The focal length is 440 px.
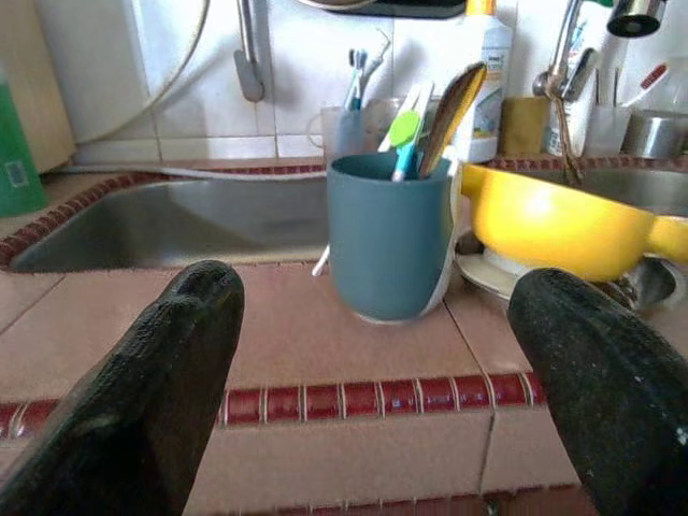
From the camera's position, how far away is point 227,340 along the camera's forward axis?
0.298 feet

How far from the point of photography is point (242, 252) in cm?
70.3

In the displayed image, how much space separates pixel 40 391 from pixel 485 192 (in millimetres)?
278

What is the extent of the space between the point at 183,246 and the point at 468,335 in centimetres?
53.5

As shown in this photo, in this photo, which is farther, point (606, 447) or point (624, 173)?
point (624, 173)

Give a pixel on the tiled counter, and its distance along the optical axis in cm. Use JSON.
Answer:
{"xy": [290, 324], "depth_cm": 28.3}

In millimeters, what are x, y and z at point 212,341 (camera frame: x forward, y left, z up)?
(82, 25, -16)

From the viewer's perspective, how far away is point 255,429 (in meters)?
0.22

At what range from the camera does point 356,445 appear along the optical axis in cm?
23.0

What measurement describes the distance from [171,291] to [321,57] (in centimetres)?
67.7

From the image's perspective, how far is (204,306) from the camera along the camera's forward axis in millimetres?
80

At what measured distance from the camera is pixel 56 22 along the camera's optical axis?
0.63 meters

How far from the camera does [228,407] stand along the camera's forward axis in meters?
0.22

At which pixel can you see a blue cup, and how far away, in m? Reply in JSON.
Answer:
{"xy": [389, 235], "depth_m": 0.244}

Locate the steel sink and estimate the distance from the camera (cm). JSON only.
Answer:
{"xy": [172, 220], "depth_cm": 66.5}

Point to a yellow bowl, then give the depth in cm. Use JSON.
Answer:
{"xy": [559, 220], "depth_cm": 24.0}

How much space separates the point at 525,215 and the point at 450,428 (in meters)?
0.13

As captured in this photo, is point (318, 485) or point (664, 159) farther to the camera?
point (664, 159)

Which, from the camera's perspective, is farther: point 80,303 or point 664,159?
point 664,159

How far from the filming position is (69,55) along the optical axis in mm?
644

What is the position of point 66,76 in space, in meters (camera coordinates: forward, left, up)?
(0.654, 0.425, 0.272)
